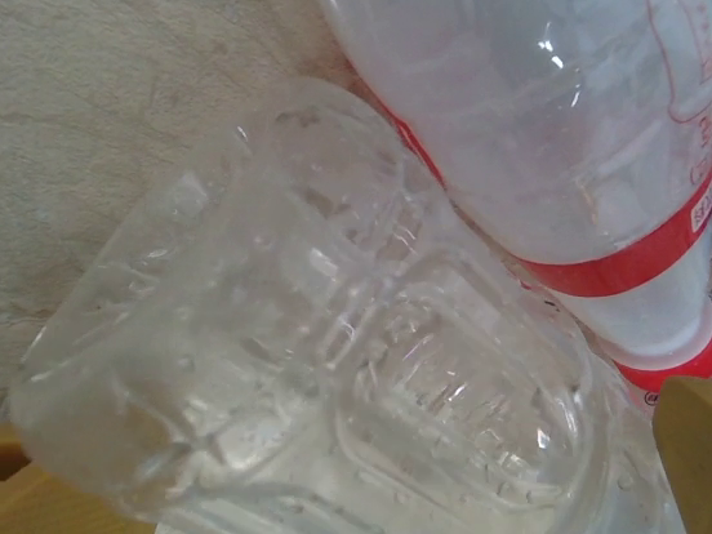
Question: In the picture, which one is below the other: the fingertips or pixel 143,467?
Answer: In the picture, pixel 143,467 is below the fingertips.

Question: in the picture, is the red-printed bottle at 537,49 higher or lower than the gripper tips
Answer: In the picture, the red-printed bottle at 537,49 appears higher than the gripper tips.

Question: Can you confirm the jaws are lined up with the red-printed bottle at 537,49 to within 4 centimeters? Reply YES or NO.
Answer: NO

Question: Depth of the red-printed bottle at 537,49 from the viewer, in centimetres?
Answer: The red-printed bottle at 537,49 sits about 6.6 centimeters away.

